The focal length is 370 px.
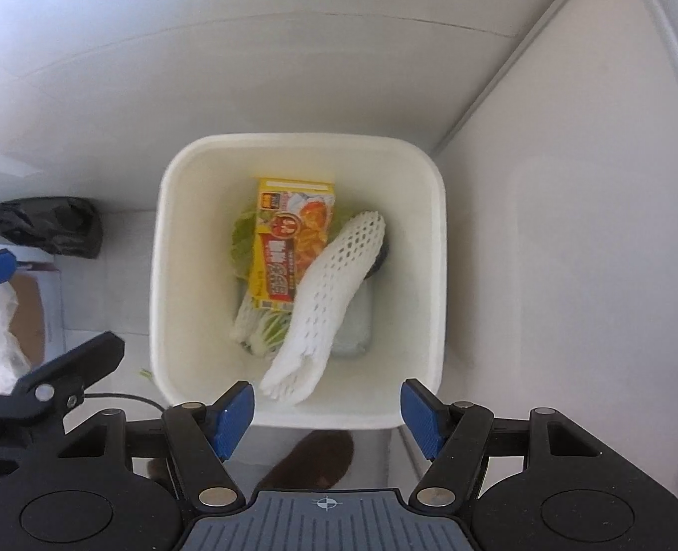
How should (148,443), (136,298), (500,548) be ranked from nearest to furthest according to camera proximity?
(500,548) → (148,443) → (136,298)

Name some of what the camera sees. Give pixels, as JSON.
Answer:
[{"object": "yellow food box", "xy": [293, 244]}, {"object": "cream bin", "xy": [167, 234]}]

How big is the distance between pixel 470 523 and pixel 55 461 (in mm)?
80

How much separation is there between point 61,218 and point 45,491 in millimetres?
656

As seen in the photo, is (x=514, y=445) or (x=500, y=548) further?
(x=514, y=445)

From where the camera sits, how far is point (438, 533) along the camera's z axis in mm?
45

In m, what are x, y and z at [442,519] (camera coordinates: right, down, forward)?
(0.017, 0.038, 0.048)

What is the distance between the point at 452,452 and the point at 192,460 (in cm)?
5.4

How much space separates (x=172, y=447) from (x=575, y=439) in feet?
0.304

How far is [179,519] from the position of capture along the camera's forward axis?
4.5cm

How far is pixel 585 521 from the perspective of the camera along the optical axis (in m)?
0.041

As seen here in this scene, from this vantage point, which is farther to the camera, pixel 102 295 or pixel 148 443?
pixel 102 295

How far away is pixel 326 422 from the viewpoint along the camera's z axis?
10.72 inches

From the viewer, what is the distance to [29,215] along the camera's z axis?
501 mm

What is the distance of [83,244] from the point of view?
0.574m

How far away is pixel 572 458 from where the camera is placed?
0.059 metres

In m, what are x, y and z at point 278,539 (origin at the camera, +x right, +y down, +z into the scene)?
(-0.009, 0.038, 0.044)

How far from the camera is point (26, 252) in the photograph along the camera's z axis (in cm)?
62.8
